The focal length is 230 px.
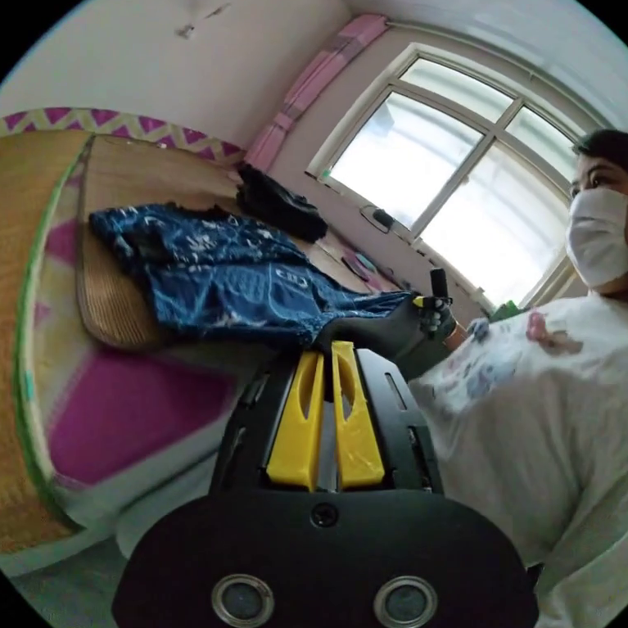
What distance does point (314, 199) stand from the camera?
174.9 centimetres

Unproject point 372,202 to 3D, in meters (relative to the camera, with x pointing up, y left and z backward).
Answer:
(0.868, -0.432, -1.653)

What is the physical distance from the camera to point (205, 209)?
66.9 cm

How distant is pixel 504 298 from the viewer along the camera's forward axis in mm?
1297

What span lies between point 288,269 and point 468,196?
1.526m

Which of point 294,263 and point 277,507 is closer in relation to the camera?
point 277,507

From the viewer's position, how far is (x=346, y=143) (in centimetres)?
165.8

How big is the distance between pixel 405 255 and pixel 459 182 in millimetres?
700

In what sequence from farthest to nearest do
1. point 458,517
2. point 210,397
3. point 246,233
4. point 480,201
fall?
point 480,201
point 246,233
point 210,397
point 458,517

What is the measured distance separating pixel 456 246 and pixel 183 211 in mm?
1615

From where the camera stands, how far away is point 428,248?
4.766 feet

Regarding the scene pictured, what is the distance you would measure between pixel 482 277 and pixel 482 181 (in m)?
0.717

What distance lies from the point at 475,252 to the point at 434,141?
3.021 ft

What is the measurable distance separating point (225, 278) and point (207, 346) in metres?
0.161

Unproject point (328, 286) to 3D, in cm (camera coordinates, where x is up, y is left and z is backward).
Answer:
(7.9, -4.2, -67.2)

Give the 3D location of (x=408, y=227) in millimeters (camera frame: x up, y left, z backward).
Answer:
(655, -680, -1567)

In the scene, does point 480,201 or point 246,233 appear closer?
point 246,233

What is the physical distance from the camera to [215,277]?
40.3cm

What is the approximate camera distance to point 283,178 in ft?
6.082

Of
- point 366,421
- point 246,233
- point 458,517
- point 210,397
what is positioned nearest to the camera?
point 458,517

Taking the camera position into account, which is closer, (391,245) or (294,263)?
(294,263)

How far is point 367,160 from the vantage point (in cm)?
162.2

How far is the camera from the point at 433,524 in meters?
0.035
